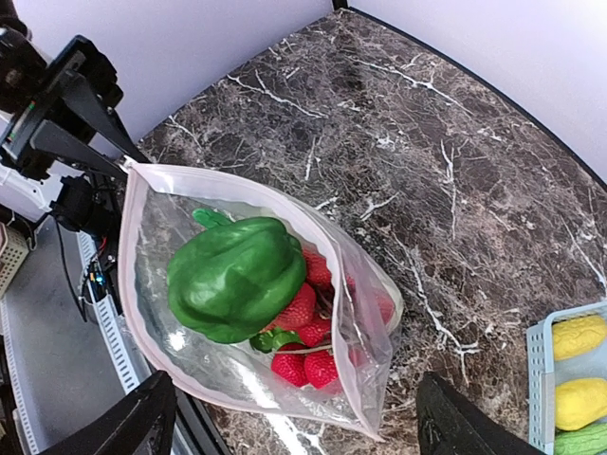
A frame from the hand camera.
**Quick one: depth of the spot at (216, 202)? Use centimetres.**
Approx. 18.5 centimetres

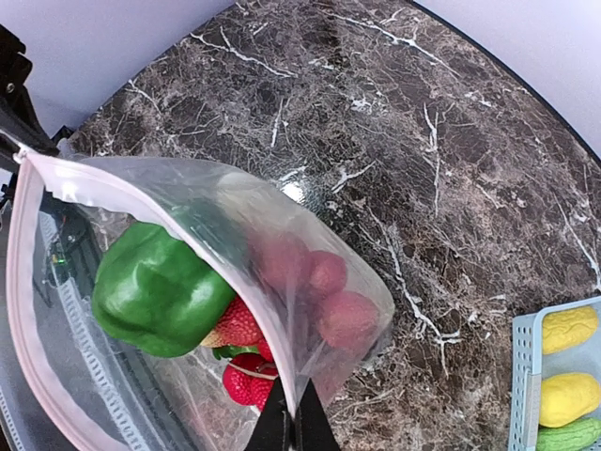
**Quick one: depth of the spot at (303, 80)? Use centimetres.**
Approx. 46.7 centimetres

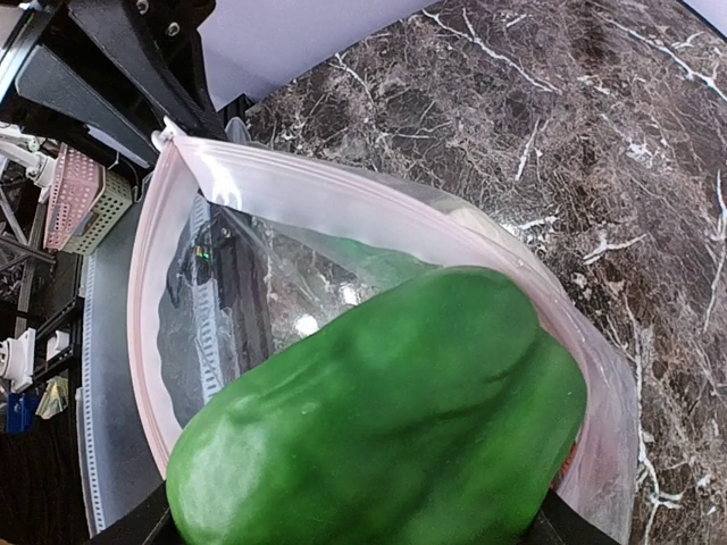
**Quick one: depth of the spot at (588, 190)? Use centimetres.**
Approx. 33.1 centimetres

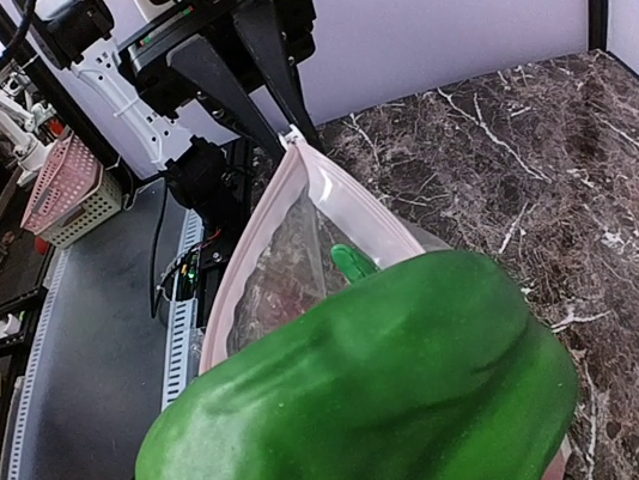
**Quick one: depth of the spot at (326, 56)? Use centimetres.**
Approx. 65.8 centimetres

